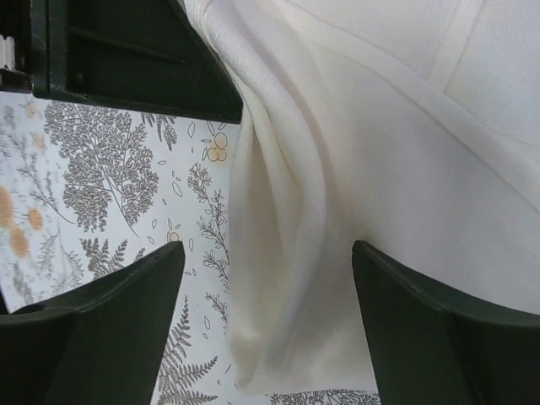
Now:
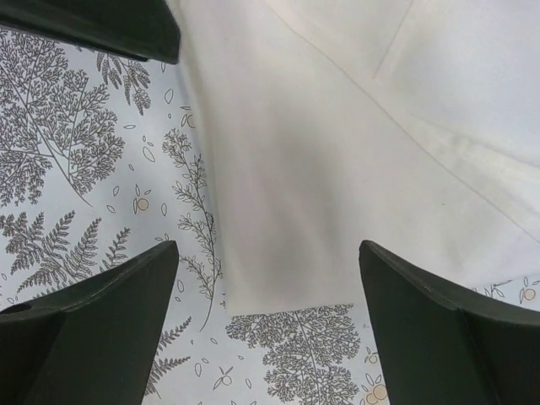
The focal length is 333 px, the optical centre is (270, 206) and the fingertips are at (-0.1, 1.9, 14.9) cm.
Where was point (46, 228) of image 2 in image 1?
[110, 253]
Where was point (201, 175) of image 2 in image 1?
[221, 211]
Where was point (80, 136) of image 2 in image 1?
[128, 172]
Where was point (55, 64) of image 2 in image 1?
[110, 109]
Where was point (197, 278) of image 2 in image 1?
[221, 319]
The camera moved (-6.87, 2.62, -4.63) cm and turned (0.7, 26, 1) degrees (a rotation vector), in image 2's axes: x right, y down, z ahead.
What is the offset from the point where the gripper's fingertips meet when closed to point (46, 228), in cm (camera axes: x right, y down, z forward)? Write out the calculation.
Match in image 1: (110, 253)
Lens distortion: small
Without the rotation = (110, 253) rotated by (-0.7, -26, -1) degrees = (-150, 285)
Parallax in x = -150 - 46 = -196 px
Pixels from centre = -150 - 270 = -420 px
Depth = (focal length * move right - pixels from centre * move ahead) / parallax = (333 * (-6.87) - (-420) * (-4.63)) / (-196) = (-2287.71 - 1944.6) / (-196) = -4232.31 / (-196) = 21.6 cm
Right of the camera ≈ -14.7 cm
Down from the camera ≈ 1.4 cm
From the fingertips = (right, down, depth) - fingertips = (-14.7, 1.4, 21.6) - (-0.1, 1.9, 14.9) = (-14.6, -0.5, 6.7) cm
Between the fingers? no
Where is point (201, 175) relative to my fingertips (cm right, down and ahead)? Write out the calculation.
Match in image 1: (221, 211)
Lens distortion: small
Without the rotation = (221, 211) rotated by (-0.7, -26, -1) degrees = (42, 219)
Parallax in x = 42 - 201 = -159 px
Pixels from centre = 42 - 270 = -228 px
Depth = (focal length * move right - pixels from centre * move ahead) / parallax = (333 * (-6.87) - (-228) * (-4.63)) / (-159) = (-2287.71 - 1055.64) / (-159) = -3343.35 / (-159) = 21.0 cm
Right of the camera = (x - centre x) * depth / focal length = (201 - 270) * 21.0 / 333 = -4.4 cm
Down from the camera = (y - centre y) * depth / focal length = (175 - 206) * 21.0 / 333 = -2.0 cm
From the fingertips = (right, down, depth) - fingertips = (-4.4, -2.0, 21.0) - (-0.1, 1.9, 14.9) = (-4.3, -3.9, 6.1) cm
Between the fingers? no
